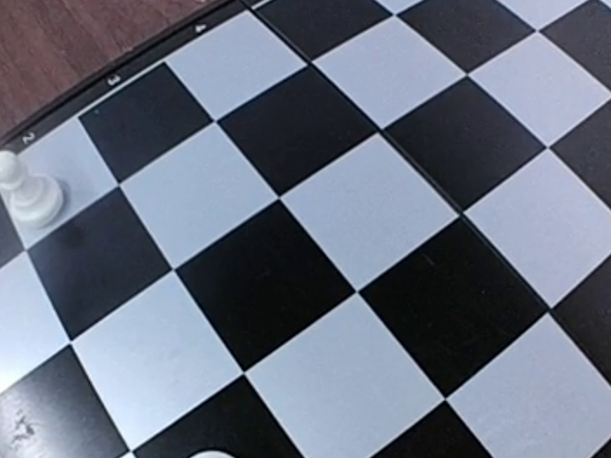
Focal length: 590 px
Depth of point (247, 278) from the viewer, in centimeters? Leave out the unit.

13.8

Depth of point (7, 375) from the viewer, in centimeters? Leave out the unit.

13.2

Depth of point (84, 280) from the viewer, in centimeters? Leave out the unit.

14.2

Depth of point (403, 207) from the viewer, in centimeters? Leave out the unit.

14.2

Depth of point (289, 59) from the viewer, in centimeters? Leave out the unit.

16.7

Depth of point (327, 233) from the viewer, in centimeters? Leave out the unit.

14.1

